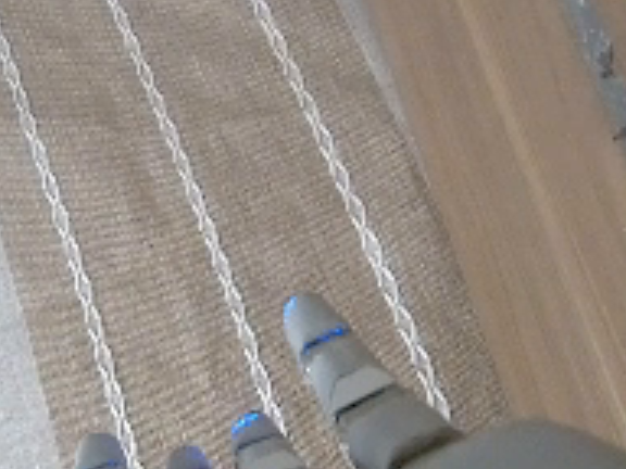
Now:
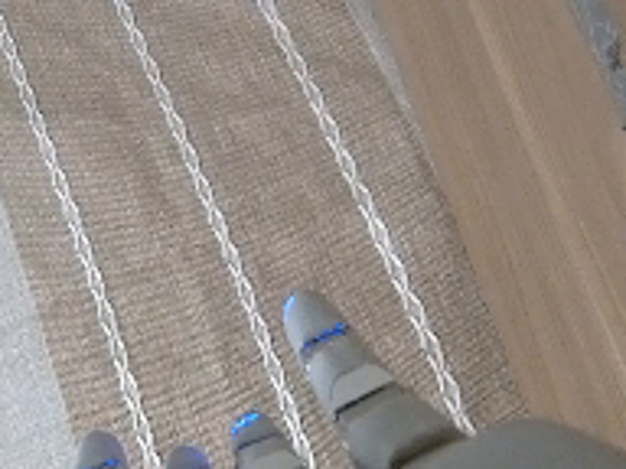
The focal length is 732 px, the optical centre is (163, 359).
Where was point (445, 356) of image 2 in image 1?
[434, 372]
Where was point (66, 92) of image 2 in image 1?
[60, 97]
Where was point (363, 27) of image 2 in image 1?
[360, 38]
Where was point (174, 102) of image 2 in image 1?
[167, 108]
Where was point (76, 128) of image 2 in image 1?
[69, 134]
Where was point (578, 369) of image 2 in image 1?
[568, 388]
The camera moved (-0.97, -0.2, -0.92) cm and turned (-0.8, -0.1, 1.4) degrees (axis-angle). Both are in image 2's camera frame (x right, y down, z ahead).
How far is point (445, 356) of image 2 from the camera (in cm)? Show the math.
In image 1: (434, 372)
Lens distortion: small
With the camera's turn undone = (434, 372) rotated by (0.8, 0.1, -1.4) degrees = (436, 355)
Disparity in x = 436 - 445 = -9 px, too small to triangulate
Depth by eye ≈ 51.2 cm
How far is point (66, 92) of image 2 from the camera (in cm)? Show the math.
In image 1: (60, 97)
Lens distortion: small, but non-square pixels can throw off triangulation
Depth by eye ≈ 63.4 cm
